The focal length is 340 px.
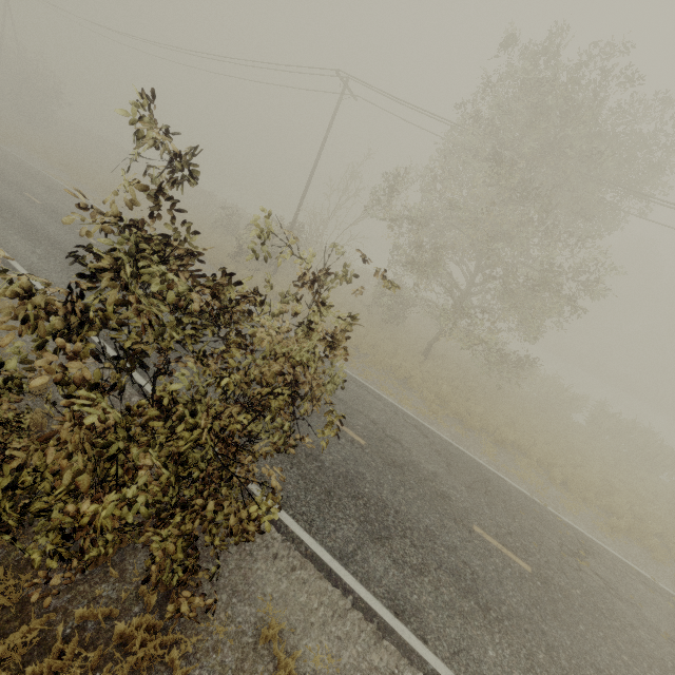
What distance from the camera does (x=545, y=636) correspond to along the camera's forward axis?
683 centimetres

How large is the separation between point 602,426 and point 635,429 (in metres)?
1.46

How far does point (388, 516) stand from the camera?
8000 mm

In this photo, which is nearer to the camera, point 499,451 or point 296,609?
point 296,609

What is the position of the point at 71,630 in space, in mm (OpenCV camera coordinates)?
(-3560, 3913, 4512)

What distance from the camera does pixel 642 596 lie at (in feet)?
29.6

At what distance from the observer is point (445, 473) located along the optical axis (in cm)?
1038

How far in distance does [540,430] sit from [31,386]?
64.6ft

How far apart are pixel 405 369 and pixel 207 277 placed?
14127 millimetres

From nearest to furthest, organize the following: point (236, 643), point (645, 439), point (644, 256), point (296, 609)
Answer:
point (236, 643), point (296, 609), point (645, 439), point (644, 256)

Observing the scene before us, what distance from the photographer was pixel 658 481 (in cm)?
1728

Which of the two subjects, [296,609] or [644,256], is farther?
[644,256]

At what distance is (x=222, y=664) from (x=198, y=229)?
26.0m

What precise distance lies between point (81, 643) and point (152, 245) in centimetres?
529

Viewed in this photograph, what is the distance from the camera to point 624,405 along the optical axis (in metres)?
33.0

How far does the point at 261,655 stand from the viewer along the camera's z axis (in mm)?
5027

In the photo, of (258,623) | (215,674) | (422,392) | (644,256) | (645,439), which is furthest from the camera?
(644,256)

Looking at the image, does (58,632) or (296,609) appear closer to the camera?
(58,632)

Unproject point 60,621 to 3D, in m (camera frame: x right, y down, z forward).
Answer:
(-3.73, 3.83, 4.55)

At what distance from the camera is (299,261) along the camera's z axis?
5.26 metres

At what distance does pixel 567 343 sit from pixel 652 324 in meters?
11.1
